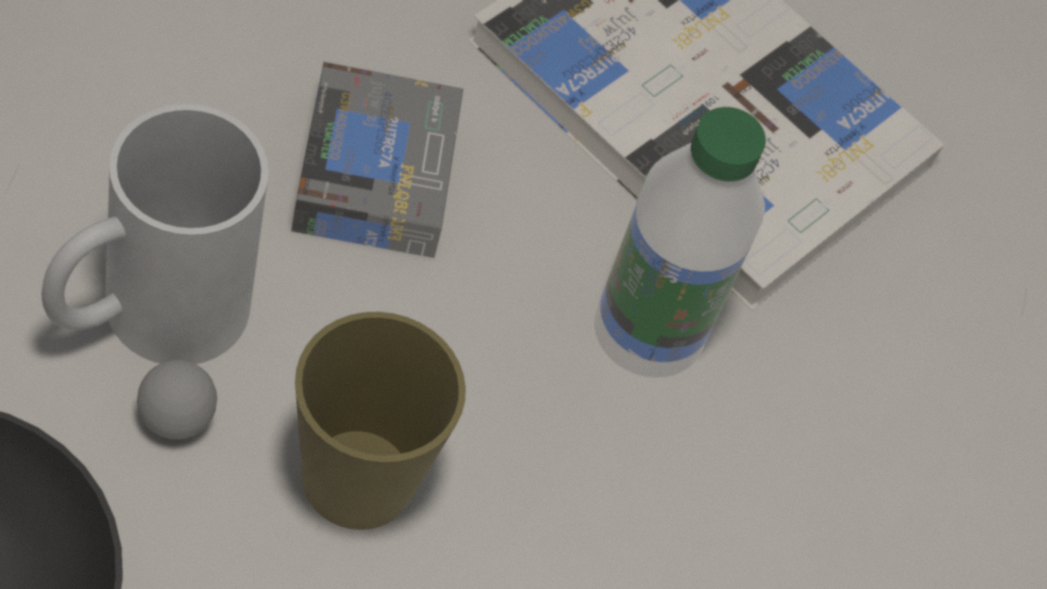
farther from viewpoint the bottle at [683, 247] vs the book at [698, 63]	The book.
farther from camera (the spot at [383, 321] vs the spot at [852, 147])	The spot at [852, 147].
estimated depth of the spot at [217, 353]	1.049 m.
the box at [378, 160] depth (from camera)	1.091 m.
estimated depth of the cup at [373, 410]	1.027 m.
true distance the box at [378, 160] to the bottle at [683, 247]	0.176 m.
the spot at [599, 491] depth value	1.050 m.
